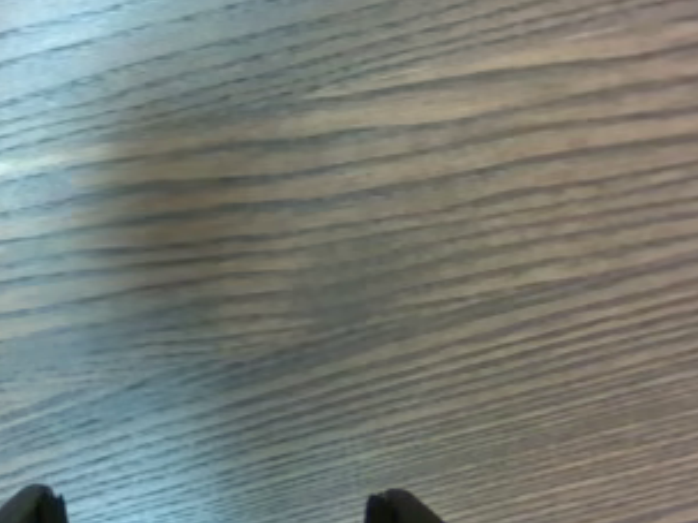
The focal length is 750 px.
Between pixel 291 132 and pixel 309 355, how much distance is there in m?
0.069

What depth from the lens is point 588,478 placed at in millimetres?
269

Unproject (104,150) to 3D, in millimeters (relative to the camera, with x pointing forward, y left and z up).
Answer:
(202, 69, 31)

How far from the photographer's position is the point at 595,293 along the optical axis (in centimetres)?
25.2

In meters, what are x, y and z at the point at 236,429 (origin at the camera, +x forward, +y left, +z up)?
(0.233, 0.036, -0.053)

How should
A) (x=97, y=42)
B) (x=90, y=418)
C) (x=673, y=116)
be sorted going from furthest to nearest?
(x=673, y=116)
(x=90, y=418)
(x=97, y=42)

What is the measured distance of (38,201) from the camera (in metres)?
0.201

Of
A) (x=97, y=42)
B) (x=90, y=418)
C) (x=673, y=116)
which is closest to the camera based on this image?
(x=97, y=42)

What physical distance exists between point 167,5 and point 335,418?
134 millimetres

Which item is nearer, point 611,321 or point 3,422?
point 3,422

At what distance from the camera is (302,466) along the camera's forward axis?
0.242 metres

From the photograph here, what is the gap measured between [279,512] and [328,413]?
3.7cm

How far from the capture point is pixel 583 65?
233 millimetres

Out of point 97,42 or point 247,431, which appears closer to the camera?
point 97,42

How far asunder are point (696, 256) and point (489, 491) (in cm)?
10.0

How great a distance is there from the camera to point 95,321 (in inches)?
8.38

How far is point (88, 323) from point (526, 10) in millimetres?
156

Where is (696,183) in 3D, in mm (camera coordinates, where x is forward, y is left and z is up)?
(251, -105, 24)

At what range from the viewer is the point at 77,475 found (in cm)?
22.3

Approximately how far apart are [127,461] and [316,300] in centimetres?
7.8

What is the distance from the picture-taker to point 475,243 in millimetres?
238

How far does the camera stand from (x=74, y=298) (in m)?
0.210

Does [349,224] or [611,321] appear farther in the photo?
[611,321]
